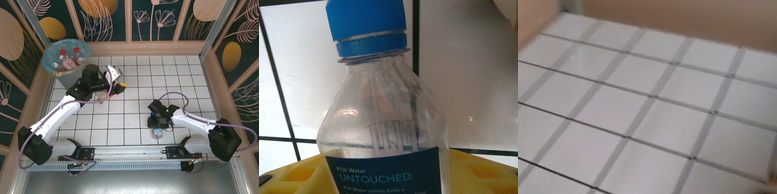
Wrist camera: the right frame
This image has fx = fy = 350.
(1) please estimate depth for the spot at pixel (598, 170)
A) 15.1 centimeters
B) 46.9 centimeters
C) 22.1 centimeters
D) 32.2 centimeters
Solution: B) 46.9 centimeters
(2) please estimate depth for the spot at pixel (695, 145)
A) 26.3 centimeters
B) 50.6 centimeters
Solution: B) 50.6 centimeters
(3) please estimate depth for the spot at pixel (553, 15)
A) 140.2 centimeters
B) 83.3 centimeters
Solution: B) 83.3 centimeters
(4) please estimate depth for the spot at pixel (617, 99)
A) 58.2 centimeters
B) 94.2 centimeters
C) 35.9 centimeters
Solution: A) 58.2 centimeters
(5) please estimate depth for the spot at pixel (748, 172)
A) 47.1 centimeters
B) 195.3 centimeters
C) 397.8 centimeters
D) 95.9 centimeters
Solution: A) 47.1 centimeters
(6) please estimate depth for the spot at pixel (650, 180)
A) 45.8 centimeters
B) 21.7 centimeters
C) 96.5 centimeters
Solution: A) 45.8 centimeters
